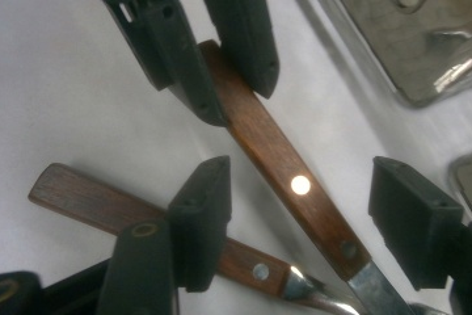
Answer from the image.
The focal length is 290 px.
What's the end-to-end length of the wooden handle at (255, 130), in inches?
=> ~3 inches
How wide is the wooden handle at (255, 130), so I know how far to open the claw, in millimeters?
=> ~14 millimeters
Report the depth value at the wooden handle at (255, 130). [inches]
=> ~4 inches
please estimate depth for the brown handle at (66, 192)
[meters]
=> ~0.10 meters
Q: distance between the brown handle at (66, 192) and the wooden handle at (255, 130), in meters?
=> ~0.07 meters
